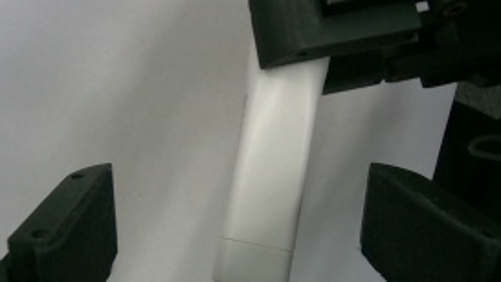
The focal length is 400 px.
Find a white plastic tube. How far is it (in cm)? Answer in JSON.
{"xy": [287, 86], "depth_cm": 10.8}
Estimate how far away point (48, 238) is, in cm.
6.7
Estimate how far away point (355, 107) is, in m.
0.238
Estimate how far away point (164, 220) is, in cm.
20.0
